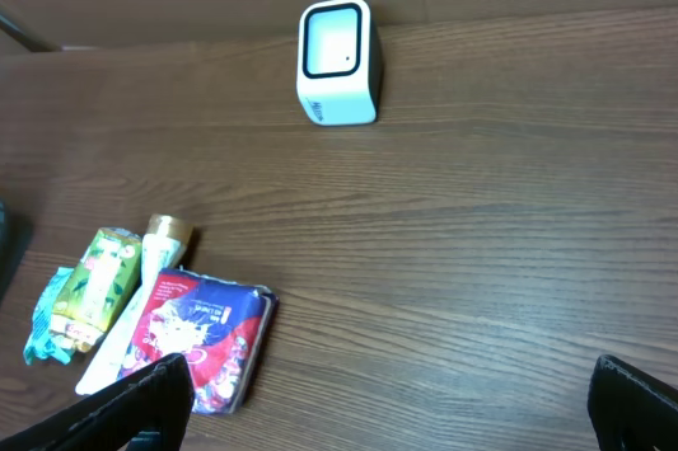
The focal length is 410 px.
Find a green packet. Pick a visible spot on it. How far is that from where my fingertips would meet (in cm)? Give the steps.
Where the fingertips would meet: at (387, 378), depth ≈ 9.5 cm
Green packet: at (93, 296), depth ≈ 47.3 cm
Forward = object depth − fingertip depth = 47.3 − 9.5 = 37.8 cm
Right of the fingertips ≈ -34.0 cm
Down from the fingertips ≈ 4.6 cm
Straight-line distance = √(forward² + right² + down²) = √(37.8² + (-34.0)² + 4.6²) = 51.0 cm
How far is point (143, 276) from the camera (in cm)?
45.6
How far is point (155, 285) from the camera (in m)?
0.436
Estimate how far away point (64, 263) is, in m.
0.563
